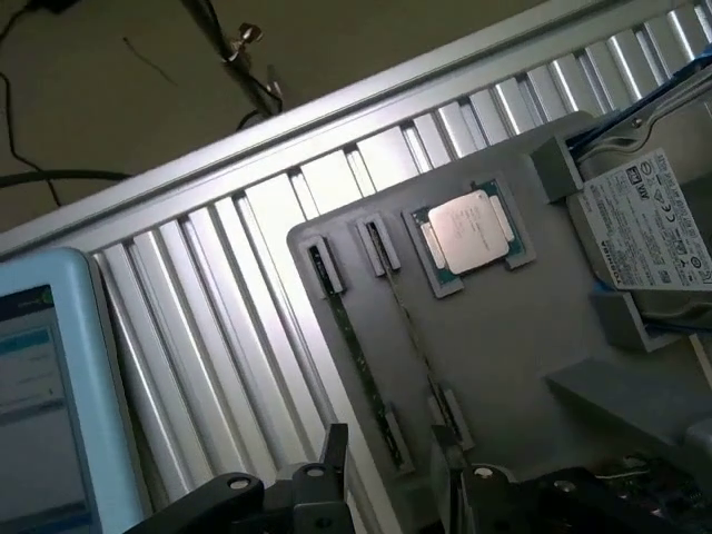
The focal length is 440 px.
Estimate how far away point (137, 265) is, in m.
0.285
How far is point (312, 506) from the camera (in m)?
0.083
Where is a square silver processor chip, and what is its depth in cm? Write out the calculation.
Position in the image: (465, 225)
Edges: (455, 198), (482, 265)
Apparent size = √((482 - 455)² + (265 - 198)²) = 72 px
Real size ≈ 4.3 cm
Distance = focal length · real size / apparent size = 440 · 4.3 / 72 = 26.3 cm
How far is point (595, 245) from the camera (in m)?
0.249
